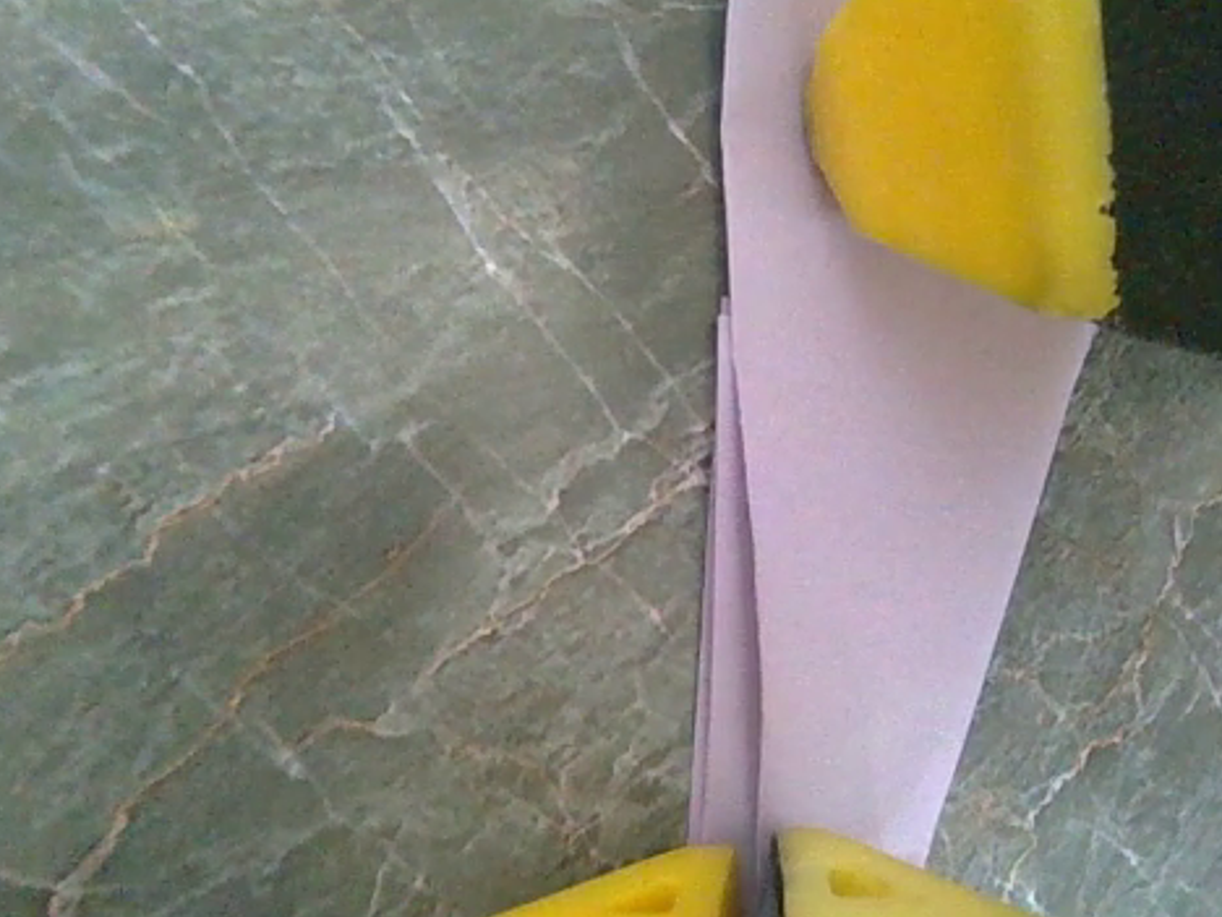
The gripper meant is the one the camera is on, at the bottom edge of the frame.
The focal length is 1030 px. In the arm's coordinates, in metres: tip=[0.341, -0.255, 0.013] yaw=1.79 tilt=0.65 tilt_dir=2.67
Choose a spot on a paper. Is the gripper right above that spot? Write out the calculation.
Paper: pixel (899, 398)
Where the gripper would land: (741, 882)
Gap right in the image ≈ 0.016 m
Gap up in the image ≈ 0.046 m
Image right, in the arm's axes = (cos(yaw), sin(yaw)) = (cos(1.79), sin(1.79)) = (-0.217, 0.976)
Image up, in the arm's axes = (-sin(yaw), cos(yaw)) = (-0.976, -0.217)
Move = gap right × image right + gap up × image up = 0.016 × (-0.217, 0.976) + 0.046 × (-0.976, -0.217) = (-0.048, 0.006) m
Goal = tip + move = (0.341, -0.255) + (-0.048, 0.006) = (0.293, -0.249) m
Length of the move = √((-0.048)² + 0.006²) = 0.048 m
Lined up (within 0.02 m)? 0.048 ≥ 0.02, so no
